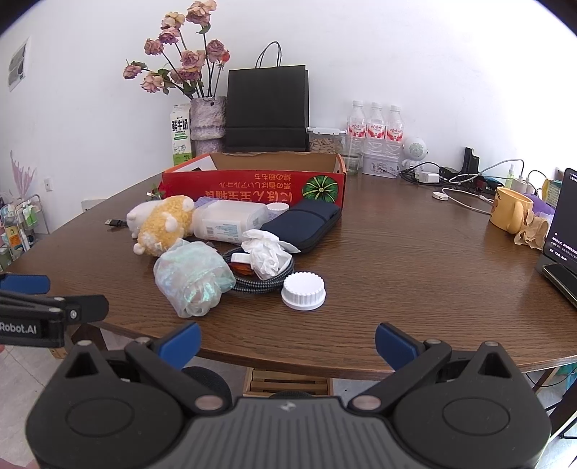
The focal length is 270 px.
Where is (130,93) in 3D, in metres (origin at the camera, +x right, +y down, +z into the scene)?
(-0.690, -0.720, 0.843)

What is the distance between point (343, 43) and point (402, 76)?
222mm

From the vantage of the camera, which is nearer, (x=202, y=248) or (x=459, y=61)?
(x=202, y=248)

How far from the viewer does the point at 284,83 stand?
67.8 cm

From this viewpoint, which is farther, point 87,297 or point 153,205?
point 153,205

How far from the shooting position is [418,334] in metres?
0.212

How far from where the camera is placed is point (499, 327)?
0.683ft

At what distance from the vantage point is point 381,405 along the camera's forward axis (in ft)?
0.180

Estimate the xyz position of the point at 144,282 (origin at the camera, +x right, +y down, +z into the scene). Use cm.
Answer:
(-16.5, 2.5, 27.5)

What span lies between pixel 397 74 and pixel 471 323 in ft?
2.760

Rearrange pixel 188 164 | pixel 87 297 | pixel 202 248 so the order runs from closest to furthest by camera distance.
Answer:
pixel 87 297
pixel 202 248
pixel 188 164

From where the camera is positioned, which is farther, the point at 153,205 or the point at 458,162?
the point at 458,162

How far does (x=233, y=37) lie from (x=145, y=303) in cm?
95.3

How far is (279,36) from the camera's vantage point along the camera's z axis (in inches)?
26.68

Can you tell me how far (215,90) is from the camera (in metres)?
0.755

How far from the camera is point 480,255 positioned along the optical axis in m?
0.338

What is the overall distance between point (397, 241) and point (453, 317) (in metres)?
0.163

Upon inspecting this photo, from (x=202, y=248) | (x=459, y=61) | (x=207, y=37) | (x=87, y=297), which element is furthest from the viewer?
(x=207, y=37)

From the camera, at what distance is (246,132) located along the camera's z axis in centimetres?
77.3

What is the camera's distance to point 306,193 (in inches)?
17.10

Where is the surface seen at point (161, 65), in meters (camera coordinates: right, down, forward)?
(-0.511, -0.776, 0.770)

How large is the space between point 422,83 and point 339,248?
768mm

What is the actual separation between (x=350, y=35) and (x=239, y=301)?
0.910m
